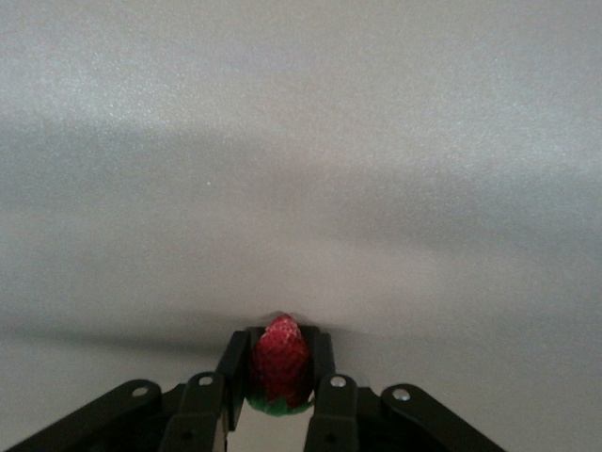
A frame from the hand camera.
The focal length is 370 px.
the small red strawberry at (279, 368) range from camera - 137mm.
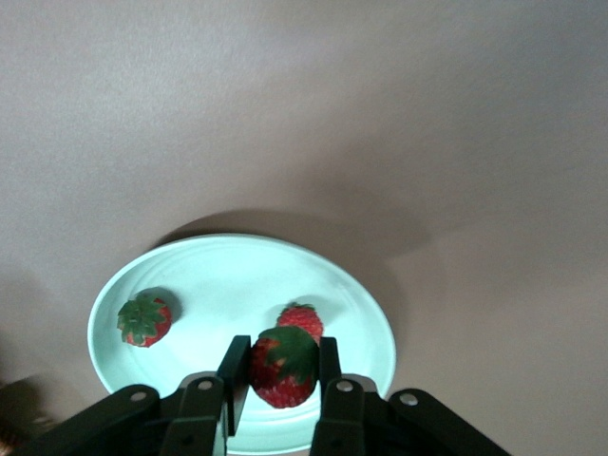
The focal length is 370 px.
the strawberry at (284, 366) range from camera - 140mm.
